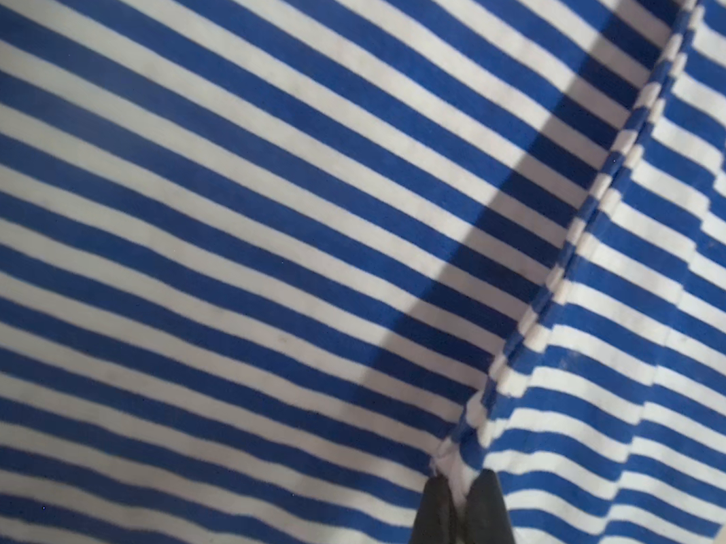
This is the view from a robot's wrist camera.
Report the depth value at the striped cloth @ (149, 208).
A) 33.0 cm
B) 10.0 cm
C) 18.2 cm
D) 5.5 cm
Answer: B)
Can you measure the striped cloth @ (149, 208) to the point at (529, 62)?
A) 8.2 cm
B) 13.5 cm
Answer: A)
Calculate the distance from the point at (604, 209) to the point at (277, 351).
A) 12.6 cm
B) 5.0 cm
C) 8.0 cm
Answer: C)
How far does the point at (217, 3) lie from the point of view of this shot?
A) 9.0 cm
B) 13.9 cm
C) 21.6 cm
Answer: A)
